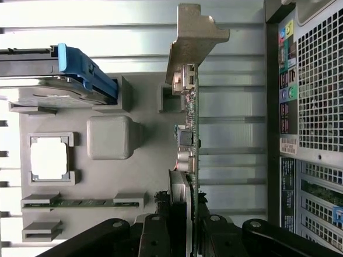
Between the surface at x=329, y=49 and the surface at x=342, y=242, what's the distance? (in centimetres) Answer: 16.0 centimetres
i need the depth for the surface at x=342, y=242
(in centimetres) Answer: 18.5 centimetres
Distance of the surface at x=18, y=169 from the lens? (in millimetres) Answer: 295 millimetres
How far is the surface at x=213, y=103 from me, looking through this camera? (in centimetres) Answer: 29.5 centimetres
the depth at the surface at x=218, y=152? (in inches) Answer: 11.6 inches
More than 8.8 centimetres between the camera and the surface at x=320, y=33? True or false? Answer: True
